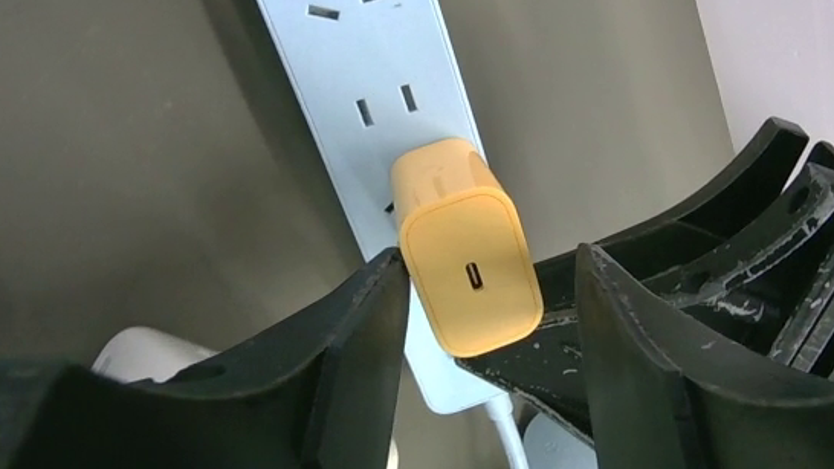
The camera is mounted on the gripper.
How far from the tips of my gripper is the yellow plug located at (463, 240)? 1.5 cm, roughly.
